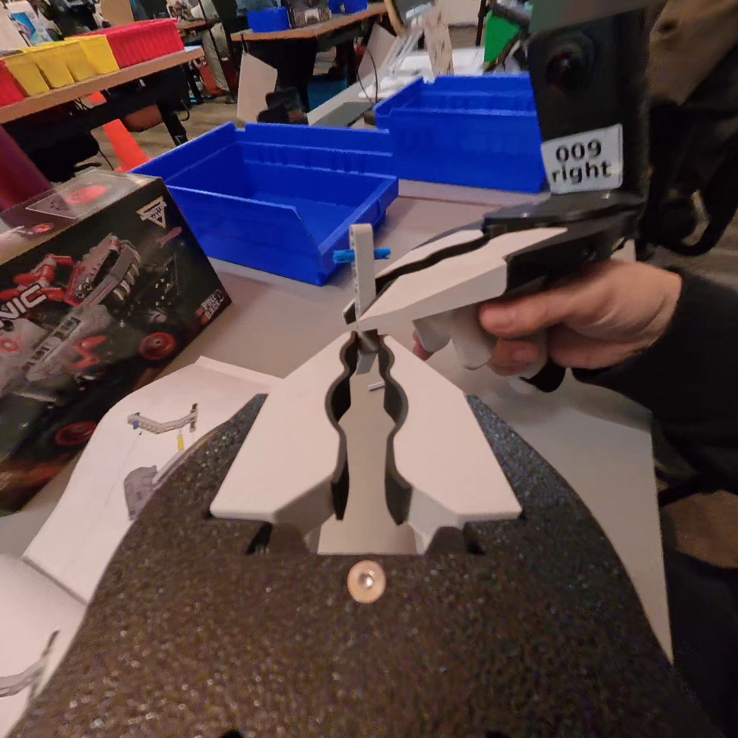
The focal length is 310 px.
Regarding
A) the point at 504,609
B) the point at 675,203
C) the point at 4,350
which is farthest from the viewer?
the point at 675,203

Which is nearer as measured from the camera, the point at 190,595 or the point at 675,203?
the point at 190,595

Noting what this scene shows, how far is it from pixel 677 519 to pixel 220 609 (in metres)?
1.233

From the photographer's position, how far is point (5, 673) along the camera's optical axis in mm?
162

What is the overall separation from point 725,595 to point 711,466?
0.077 metres

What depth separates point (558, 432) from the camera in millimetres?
244

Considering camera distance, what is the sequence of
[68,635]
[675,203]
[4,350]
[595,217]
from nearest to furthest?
[595,217] → [68,635] → [4,350] → [675,203]

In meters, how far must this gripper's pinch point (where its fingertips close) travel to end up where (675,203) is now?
1.080

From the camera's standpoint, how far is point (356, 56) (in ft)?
10.805

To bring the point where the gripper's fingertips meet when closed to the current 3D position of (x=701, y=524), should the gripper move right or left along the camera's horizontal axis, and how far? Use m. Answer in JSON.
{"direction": "right", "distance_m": 0.894}

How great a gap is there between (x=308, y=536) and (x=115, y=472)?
0.785ft

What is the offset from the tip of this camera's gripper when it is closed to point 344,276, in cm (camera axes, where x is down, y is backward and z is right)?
(-10.2, -23.8, -3.1)

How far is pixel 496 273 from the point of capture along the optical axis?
0.126 meters

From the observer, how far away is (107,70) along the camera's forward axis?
1.316 meters

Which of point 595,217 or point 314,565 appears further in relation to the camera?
point 595,217

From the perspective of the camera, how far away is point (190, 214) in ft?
1.249

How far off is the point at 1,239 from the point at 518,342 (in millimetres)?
360

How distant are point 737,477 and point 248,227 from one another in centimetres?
46.7

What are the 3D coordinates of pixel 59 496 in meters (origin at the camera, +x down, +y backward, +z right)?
(0.102, -0.249, -0.248)

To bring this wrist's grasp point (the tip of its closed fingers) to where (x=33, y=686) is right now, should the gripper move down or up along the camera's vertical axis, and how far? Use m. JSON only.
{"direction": "down", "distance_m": 0.178}

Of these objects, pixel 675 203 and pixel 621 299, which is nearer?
pixel 621 299

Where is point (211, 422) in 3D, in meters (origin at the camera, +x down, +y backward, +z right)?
(0.042, -0.241, -0.123)

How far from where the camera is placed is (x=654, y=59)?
56.6cm

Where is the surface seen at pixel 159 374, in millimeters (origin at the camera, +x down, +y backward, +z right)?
(6, -318, -215)

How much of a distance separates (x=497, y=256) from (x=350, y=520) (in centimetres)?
19.0

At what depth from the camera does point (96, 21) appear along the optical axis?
1.534 m

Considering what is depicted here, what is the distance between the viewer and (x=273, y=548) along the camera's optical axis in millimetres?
58
